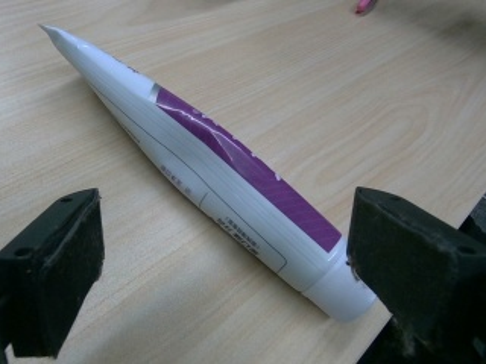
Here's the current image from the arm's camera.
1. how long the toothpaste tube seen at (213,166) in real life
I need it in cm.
19.8 centimeters
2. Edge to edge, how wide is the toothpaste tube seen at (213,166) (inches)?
1.4 inches
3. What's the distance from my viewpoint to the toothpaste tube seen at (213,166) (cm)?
14.1 centimeters
